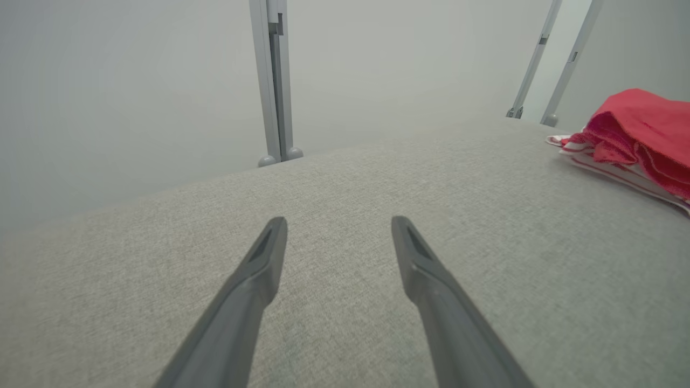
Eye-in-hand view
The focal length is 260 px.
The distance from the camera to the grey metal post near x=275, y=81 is 20.8in.
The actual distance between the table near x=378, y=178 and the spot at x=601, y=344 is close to 7.6in.
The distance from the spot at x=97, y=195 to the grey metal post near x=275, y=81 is 15.0in.
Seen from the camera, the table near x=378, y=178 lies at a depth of 10.2in.
